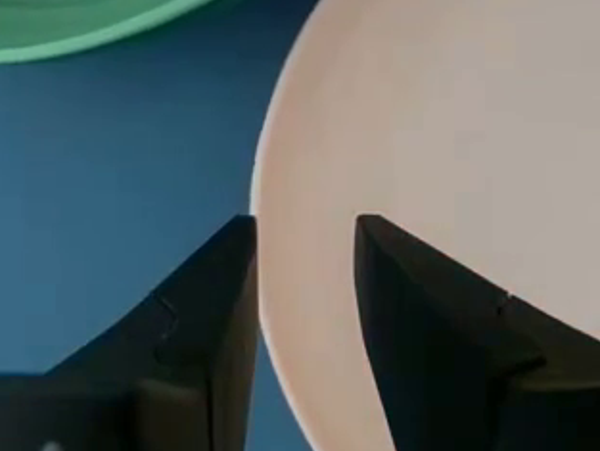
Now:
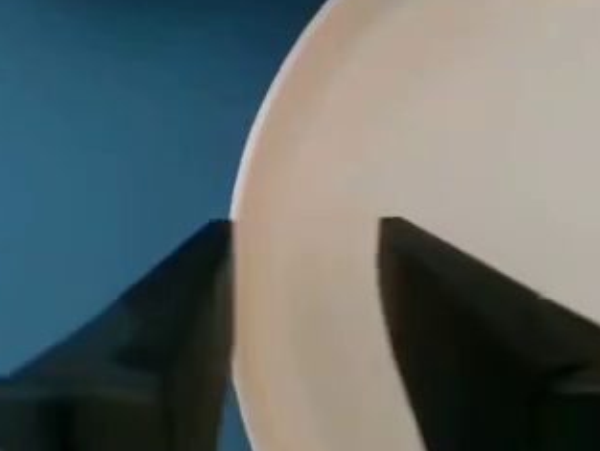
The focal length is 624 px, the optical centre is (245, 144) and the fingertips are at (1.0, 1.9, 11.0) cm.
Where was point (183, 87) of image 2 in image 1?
[193, 133]
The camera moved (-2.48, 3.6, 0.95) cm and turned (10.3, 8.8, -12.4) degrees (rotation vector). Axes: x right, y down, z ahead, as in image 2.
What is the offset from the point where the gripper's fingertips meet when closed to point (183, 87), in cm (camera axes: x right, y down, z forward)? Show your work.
In image 1: (193, 133)
Lens distortion: small
With the camera's turn undone = (193, 133) rotated by (-10.3, -8.8, 12.4) degrees = (85, 224)
Disparity in y = 224 − 87 = 137 px
Pixels from centre = 224 − 144 = 80 px
Depth = (focal length × move down − pixels from centre × move ahead) / disparity = (624 × 3.6 − 80 × 0.95) / 137 = (2246.4 − 76) / 137 = 2170.4 / 137 = 15.8 cm
Right of the camera = (x − centre x) × depth / focal length = (183 − 245) × 15.8 / 624 = -1.6 cm
Down from the camera = (y − centre y) × depth / focal length = (87 − 144) × 15.8 / 624 = -1.4 cm
Offset = (right, down, depth) − fingertips = (-1.6, -1.4, 15.8) − (1.0, 1.9, 11.0) = (-2.6, -3.3, 4.8) cm
Would closing now pinch that exact spot? no
